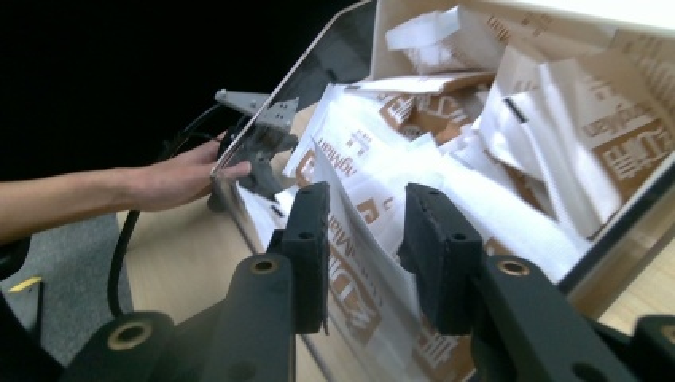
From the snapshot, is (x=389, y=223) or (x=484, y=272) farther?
(x=389, y=223)

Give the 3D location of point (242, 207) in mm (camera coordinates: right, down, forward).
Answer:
(-40, 7, 147)

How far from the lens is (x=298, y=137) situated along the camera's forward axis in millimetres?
177

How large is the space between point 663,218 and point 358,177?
0.305ft

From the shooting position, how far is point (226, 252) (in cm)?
38.5

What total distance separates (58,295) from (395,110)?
164.0 cm

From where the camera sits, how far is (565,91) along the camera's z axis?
0.354 feet

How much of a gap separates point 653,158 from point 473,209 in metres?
0.064

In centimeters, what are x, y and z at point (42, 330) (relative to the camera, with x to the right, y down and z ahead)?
(-103.4, 49.1, 120.6)

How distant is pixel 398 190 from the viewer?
0.124 m

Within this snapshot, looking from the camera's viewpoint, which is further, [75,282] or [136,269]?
[75,282]

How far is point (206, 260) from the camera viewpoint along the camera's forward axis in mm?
384

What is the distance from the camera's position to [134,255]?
0.412 metres

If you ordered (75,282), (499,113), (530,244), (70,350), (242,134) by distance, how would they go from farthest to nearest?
(75,282) > (70,350) > (242,134) > (499,113) > (530,244)

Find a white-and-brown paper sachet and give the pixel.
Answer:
(362, 239)

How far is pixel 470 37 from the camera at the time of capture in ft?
0.449

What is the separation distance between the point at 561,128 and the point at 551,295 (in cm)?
6.7

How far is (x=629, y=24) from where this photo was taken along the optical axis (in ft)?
0.284
